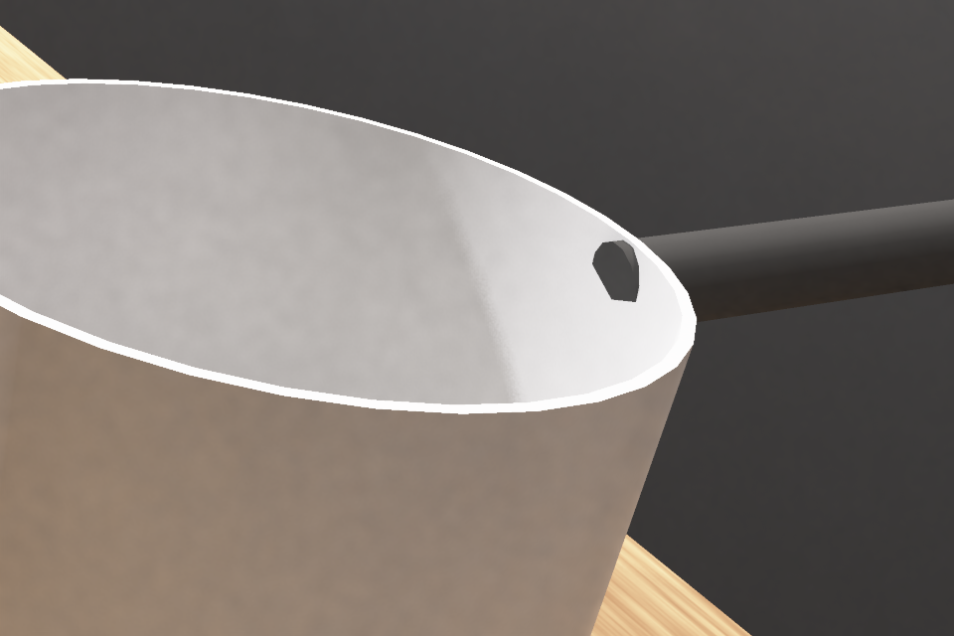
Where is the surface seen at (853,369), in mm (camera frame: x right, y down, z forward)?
(184, 25, 762)

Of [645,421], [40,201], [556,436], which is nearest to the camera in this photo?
[556,436]

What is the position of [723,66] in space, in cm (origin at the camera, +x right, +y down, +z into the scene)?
(12.9, -13.2, 81.7)

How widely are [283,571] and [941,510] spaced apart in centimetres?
53.3

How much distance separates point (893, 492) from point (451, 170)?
16.74 inches

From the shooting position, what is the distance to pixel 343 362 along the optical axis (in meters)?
0.419

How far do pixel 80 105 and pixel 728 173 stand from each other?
50.1 centimetres

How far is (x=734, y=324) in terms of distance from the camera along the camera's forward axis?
820mm

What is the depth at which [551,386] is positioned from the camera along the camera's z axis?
384mm

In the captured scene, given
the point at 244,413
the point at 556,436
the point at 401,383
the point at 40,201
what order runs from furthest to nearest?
the point at 401,383 > the point at 40,201 > the point at 556,436 > the point at 244,413

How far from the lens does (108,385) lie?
24.6cm

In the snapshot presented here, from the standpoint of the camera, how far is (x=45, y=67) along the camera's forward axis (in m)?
0.708

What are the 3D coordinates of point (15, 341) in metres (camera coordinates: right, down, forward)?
(-0.074, 0.004, 0.249)

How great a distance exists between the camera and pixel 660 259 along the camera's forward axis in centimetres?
35.2

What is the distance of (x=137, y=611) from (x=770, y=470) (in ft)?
1.920

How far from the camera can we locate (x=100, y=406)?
0.812 feet

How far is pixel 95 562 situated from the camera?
258 mm

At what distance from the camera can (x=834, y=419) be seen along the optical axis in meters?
0.773

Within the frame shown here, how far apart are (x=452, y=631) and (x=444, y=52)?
0.758 meters

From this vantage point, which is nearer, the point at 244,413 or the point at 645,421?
the point at 244,413

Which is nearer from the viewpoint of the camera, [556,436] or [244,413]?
[244,413]

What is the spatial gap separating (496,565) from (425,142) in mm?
151
